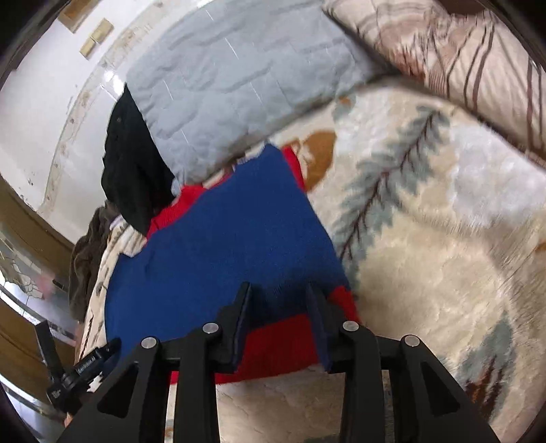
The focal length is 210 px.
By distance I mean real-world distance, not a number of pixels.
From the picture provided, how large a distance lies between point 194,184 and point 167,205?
0.365 feet

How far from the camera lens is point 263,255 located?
151 mm

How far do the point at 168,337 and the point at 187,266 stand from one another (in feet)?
0.24

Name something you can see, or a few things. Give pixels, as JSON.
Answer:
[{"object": "striped cushion", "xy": [454, 51]}]

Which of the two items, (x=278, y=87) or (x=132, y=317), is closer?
(x=132, y=317)

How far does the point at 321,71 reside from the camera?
0.24 m

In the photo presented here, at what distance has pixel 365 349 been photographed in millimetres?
61

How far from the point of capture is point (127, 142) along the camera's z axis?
1.093 ft

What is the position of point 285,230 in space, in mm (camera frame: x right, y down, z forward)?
(6, -1, 152)

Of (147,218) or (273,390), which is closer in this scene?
(273,390)

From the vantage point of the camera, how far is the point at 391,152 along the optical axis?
15.5cm

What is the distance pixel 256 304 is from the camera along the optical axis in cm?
13.2

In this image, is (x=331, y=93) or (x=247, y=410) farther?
(x=331, y=93)

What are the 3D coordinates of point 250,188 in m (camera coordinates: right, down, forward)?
(-0.025, -0.042, 0.198)

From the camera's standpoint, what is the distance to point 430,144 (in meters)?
0.13

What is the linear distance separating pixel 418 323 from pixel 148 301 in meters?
0.26

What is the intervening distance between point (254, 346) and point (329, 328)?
0.210 ft

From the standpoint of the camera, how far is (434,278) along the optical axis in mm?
90
